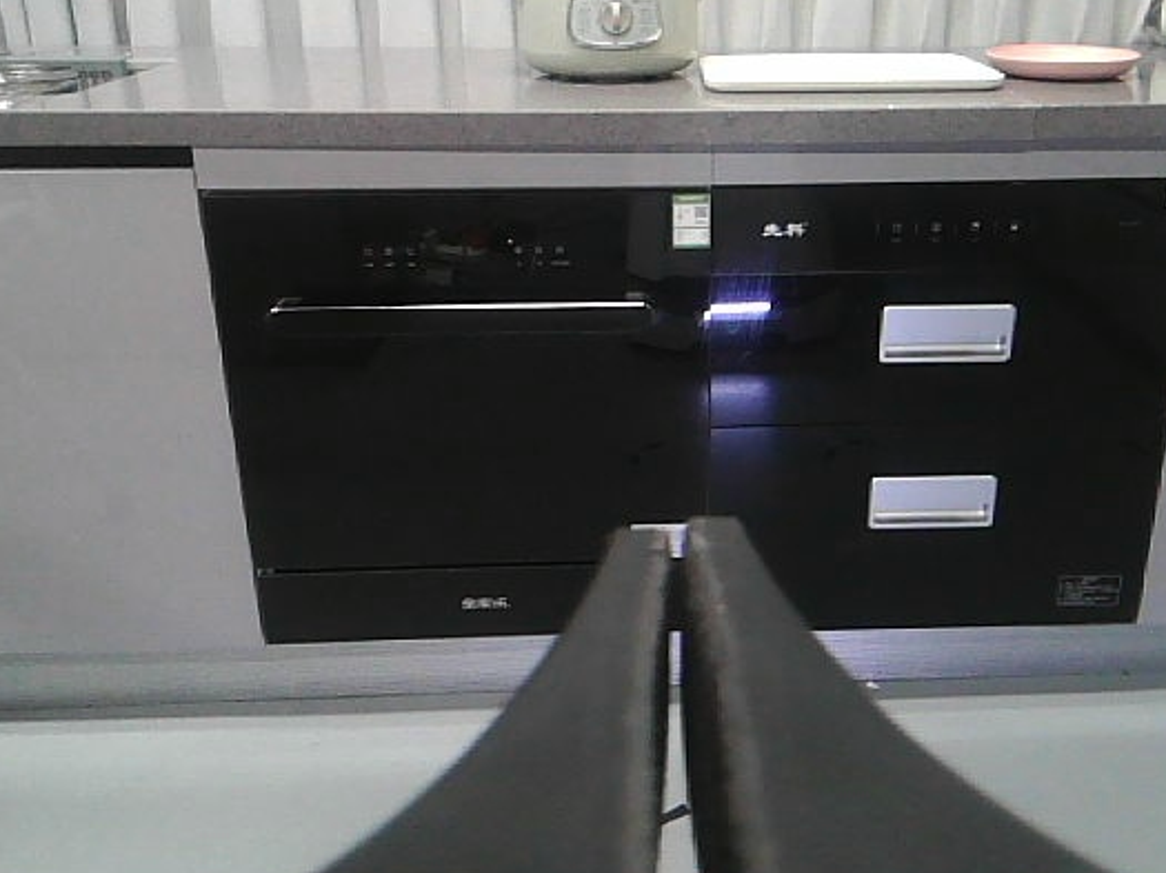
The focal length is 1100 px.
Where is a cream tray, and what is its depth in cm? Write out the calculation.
Pixel: (849, 69)
Edges: (700, 73), (1002, 73)
Span in pixels = 1002 - 700 = 302 px
True span ≈ 38.2 cm
Depth = focal length · true span / span in pixels = 1100 · 38.2 / 302 = 139.1 cm
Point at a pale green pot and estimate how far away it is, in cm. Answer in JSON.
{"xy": [607, 21], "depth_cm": 138.6}
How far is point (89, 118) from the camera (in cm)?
123.3
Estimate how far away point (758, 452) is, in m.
1.413
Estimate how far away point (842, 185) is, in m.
1.293
